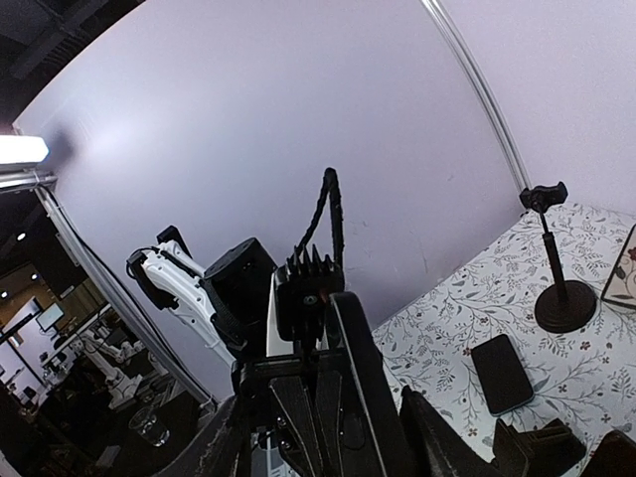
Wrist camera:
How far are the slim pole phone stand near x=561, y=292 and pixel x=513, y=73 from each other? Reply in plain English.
~19.3 inches
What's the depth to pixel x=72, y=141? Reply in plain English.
It's 24.4 inches away.
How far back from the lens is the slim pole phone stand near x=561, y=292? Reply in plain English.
17.3 inches, roughly.
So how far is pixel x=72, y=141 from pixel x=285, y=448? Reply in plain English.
They're about 31.1 inches apart.
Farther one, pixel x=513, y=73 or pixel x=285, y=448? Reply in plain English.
Probably pixel x=513, y=73.
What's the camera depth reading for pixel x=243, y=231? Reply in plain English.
28.8 inches.
